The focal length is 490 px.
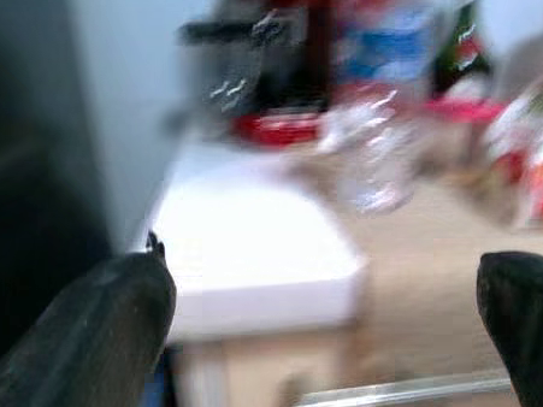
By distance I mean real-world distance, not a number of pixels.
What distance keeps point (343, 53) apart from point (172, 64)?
578 millimetres

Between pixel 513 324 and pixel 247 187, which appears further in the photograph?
pixel 247 187

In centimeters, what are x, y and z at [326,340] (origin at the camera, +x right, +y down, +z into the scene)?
(3.5, 8.6, 30.7)

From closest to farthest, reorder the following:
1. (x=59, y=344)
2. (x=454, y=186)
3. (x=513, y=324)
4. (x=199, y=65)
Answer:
(x=59, y=344) < (x=513, y=324) < (x=454, y=186) < (x=199, y=65)

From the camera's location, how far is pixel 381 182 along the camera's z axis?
1.205ft

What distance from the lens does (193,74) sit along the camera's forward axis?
859 millimetres

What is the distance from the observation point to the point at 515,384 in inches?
3.45

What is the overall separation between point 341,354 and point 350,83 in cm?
18.0

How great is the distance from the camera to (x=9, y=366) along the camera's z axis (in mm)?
60

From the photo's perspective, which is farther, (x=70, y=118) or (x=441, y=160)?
(x=70, y=118)

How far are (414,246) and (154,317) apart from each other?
24.7 cm

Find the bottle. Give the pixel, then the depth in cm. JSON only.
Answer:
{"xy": [382, 110], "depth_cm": 34.4}

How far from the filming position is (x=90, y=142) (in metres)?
0.869

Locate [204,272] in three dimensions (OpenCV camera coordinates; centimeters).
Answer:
(-4.0, 4.1, 28.9)

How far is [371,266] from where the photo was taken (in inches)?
11.29

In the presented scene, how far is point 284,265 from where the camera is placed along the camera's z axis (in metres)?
0.293

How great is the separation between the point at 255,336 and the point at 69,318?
242 millimetres

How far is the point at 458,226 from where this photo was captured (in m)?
0.333
